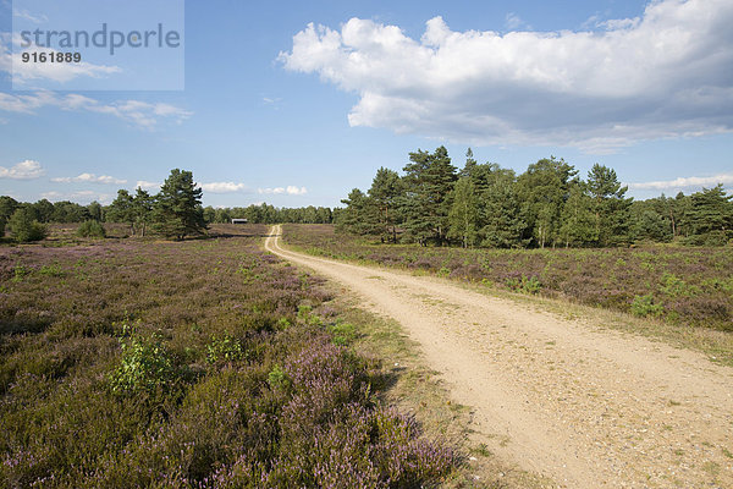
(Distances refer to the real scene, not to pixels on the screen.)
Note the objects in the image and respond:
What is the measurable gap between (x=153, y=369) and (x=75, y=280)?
44.6 feet

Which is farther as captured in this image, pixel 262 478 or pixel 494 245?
pixel 494 245

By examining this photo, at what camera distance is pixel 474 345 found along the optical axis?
7.72 meters

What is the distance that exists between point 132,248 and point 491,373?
44.9 m

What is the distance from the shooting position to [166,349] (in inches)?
241

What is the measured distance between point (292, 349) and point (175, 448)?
3.46 meters

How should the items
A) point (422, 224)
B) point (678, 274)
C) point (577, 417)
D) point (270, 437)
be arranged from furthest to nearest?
1. point (422, 224)
2. point (678, 274)
3. point (577, 417)
4. point (270, 437)

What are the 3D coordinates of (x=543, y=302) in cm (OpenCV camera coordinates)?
(737, 242, 1202)

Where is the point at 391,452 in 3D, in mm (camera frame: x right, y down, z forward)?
(315, 2617, 3617)

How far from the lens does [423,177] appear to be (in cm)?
4550

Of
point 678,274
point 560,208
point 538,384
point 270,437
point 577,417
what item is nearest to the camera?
point 270,437

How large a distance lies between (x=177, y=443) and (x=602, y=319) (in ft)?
39.0

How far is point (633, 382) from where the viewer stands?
5.71 meters

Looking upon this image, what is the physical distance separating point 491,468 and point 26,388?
290 inches

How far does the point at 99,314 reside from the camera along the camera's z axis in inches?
348

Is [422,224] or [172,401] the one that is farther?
[422,224]

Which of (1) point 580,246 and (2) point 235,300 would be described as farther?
(1) point 580,246

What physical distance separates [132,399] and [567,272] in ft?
68.9

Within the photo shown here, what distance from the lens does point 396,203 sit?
47.0 meters

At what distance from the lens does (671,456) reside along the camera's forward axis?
150 inches

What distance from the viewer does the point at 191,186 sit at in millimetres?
58094

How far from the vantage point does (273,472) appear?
3.07 m

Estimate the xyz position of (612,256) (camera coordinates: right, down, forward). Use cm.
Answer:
(2198, 104, 2570)
